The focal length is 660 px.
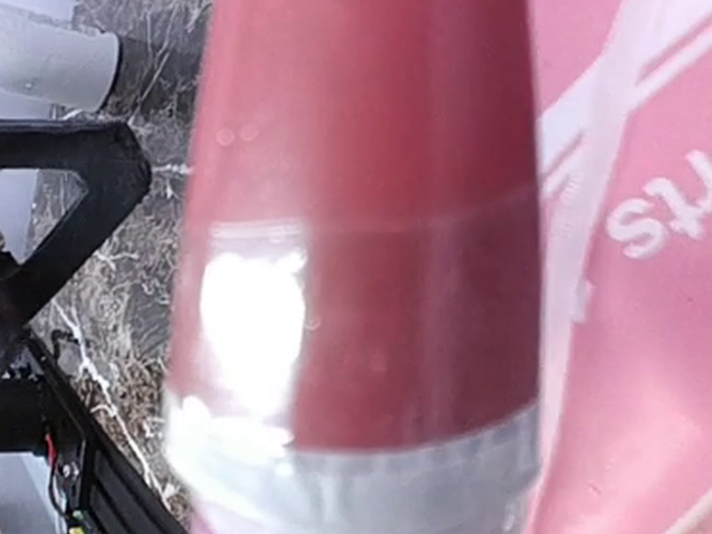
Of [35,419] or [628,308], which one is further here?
[35,419]

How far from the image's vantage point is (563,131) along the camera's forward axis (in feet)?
0.55

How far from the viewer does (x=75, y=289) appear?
0.48 m

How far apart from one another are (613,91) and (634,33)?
0.02 metres

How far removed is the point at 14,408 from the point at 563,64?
46.8cm

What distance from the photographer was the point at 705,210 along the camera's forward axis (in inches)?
5.34

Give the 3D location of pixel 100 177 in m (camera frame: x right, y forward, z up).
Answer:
(-0.054, 0.131, 0.018)

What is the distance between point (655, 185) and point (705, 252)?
0.02 m

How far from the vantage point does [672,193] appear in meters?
0.14

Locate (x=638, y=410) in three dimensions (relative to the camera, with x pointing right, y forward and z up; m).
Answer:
(0.064, 0.139, -0.033)

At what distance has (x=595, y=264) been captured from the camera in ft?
0.50

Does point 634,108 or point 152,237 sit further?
point 152,237

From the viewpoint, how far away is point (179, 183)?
14.37 inches

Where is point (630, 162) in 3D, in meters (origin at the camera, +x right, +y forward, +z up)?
(0.067, 0.150, 0.025)

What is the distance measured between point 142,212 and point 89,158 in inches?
11.10

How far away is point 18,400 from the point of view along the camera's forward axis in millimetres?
467

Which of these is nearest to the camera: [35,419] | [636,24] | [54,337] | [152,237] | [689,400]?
[689,400]

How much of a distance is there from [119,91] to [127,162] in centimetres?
36.3

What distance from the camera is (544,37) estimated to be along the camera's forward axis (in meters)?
0.18

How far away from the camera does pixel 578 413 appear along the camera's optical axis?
15.0cm

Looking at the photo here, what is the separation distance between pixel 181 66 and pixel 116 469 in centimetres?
26.4

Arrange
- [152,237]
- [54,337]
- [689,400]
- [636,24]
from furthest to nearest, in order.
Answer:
[54,337] > [152,237] > [636,24] > [689,400]

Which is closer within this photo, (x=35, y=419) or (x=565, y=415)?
(x=565, y=415)
